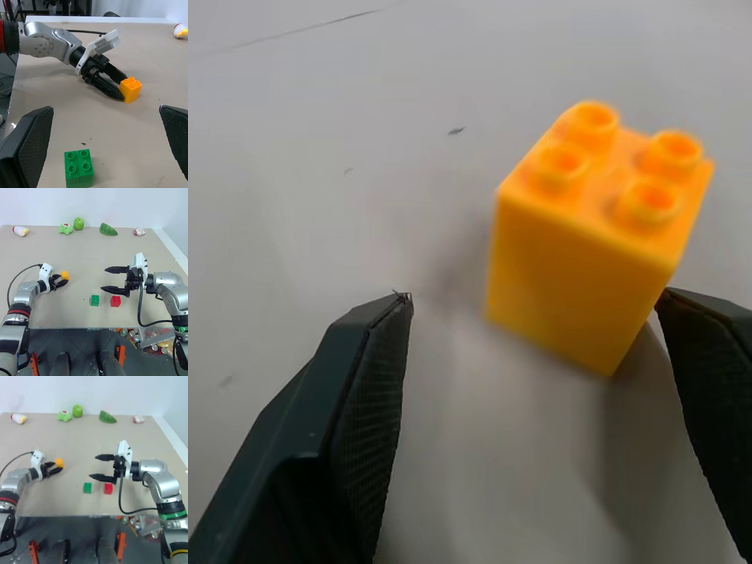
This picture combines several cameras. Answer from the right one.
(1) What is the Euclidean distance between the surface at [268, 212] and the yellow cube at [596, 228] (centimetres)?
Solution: 9.5 centimetres or so.
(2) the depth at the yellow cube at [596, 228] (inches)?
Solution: It's roughly 3.0 inches from the lens.
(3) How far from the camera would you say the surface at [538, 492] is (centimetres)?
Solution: About 8.3 centimetres.
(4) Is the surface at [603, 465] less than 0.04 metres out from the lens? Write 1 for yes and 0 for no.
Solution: 0
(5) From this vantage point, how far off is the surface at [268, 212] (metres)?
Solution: Around 0.130 metres.
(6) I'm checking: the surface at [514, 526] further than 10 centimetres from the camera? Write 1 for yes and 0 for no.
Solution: 0
